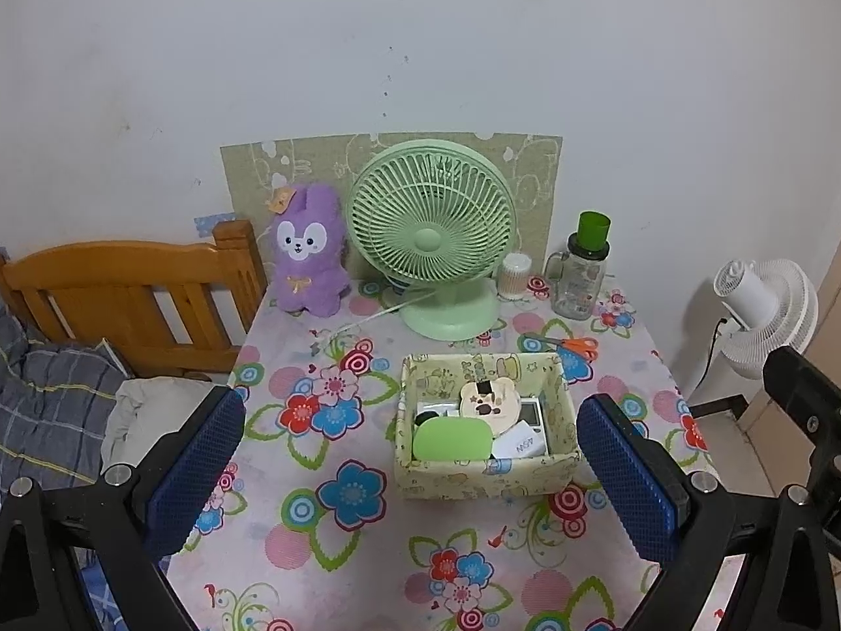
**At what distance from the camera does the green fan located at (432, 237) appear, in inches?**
18.9 inches, roughly.

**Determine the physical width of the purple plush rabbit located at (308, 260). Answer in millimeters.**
That'd be about 127 millimeters.

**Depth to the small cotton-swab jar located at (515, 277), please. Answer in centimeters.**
Roughly 68.5 centimeters from the viewpoint.

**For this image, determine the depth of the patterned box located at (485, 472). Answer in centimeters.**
Around 35.8 centimeters.

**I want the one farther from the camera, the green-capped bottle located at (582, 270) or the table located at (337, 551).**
The green-capped bottle sits farther back.

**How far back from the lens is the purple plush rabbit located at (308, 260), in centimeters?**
The depth is 64.3 centimeters.

